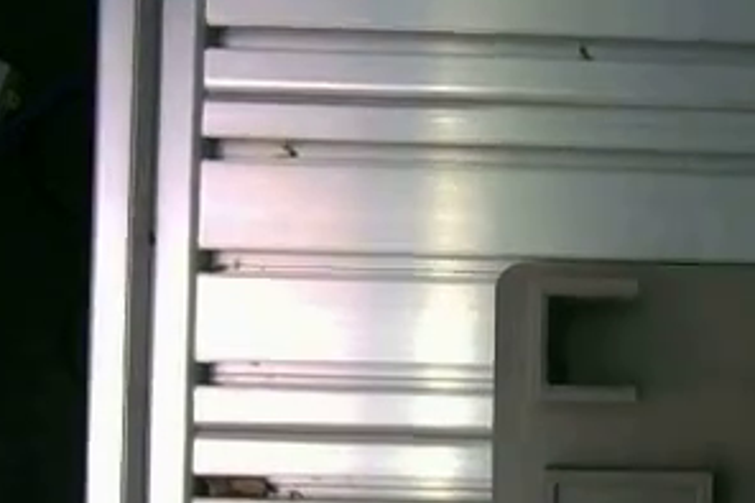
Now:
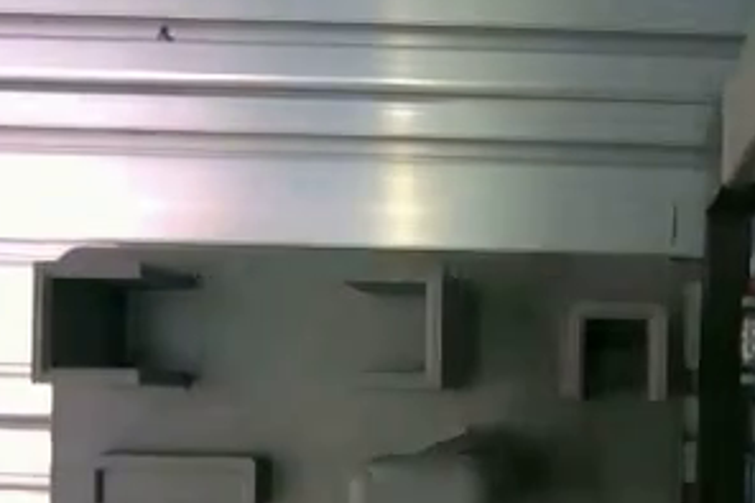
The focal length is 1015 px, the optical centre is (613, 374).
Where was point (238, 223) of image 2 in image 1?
[667, 239]
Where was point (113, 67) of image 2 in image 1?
[539, 82]
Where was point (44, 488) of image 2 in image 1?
out of view
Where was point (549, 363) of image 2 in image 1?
out of view
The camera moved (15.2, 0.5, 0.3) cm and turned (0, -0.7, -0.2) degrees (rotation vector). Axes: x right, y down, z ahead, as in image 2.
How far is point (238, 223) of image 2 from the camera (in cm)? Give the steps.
In image 1: (667, 239)
Lens distortion: small
Corrected for the turn = (667, 239) rotated by (0, 0.7, 0.2) degrees = (680, 239)
Disparity in x = 680 - 238 = 442 px
Pixels from centre = 680 - 613 = 67 px
Depth = (focal length * move right - pixels from centre * move ahead) / disparity = (1015 * 15.2 - 67 * 0.3) / 442 = (15428 - 20.1) / 442 = 15407.9 / 442 = 34.9 cm
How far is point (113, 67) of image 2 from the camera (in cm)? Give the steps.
In image 1: (539, 82)
Lens distortion: small
Corrected for the turn = (539, 82) rotated by (0, 0.7, 0.2) degrees = (552, 82)
Disparity in x = 552 - 113 = 439 px
Pixels from centre = 552 - 613 = -61 px
Depth = (focal length * move right - pixels from centre * move ahead) / disparity = (1015 * 15.2 - (-61) * 0.3) / 439 = (15428 - (-18.3)) / 439 = 15446.3 / 439 = 35.2 cm
